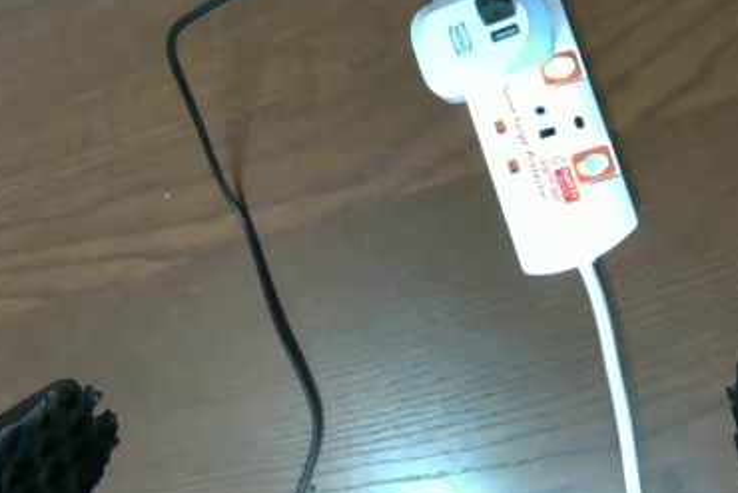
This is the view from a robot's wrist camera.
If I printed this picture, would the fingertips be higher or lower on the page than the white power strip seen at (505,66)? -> lower
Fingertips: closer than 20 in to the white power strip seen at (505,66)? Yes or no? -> yes
